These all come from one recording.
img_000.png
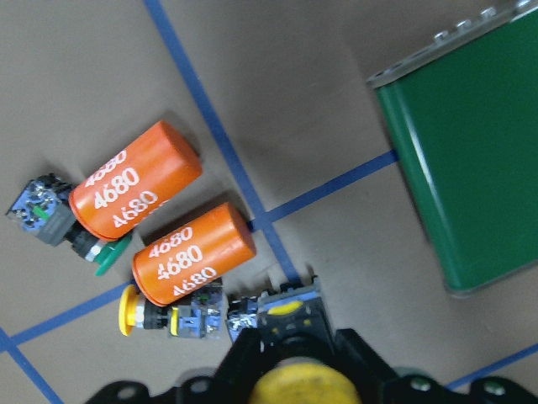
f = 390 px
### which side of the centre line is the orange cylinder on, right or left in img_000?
left

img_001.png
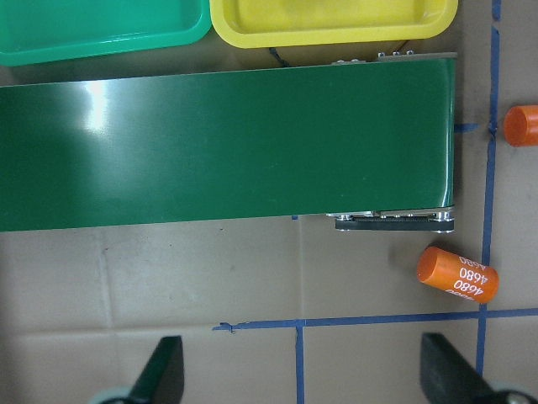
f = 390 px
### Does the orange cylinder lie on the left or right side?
right

